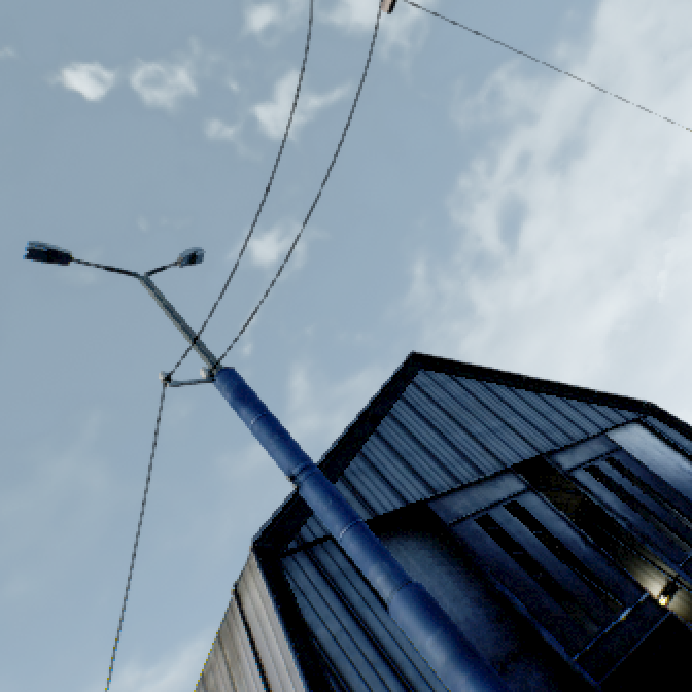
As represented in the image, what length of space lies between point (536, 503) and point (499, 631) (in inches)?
201

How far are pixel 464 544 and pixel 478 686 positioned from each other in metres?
14.7

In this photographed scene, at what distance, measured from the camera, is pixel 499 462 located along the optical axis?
23038 millimetres

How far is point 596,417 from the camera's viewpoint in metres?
28.8

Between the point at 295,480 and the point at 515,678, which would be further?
the point at 515,678

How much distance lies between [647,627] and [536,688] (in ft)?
13.9

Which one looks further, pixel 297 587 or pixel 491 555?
pixel 491 555

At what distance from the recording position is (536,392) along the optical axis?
94.7 feet

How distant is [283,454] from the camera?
5751 mm

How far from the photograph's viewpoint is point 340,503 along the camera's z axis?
212 inches

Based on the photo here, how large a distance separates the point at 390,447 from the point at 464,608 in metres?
5.48

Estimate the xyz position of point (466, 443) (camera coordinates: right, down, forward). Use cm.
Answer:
(430, 334, 2333)

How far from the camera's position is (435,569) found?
1843 centimetres

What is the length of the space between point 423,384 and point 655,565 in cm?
1698

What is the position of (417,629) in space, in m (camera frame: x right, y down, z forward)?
(0.51, 1.89, 4.70)

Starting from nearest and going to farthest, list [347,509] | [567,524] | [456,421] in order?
[347,509] → [567,524] → [456,421]

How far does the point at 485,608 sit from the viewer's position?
17.8m

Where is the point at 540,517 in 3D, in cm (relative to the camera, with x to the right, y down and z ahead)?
(612, 526, 2086)

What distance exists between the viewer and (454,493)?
20429 millimetres

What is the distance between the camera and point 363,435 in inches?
852

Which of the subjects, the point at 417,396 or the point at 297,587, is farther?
the point at 417,396

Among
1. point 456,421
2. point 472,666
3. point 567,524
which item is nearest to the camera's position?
point 472,666

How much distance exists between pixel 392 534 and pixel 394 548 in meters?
0.51
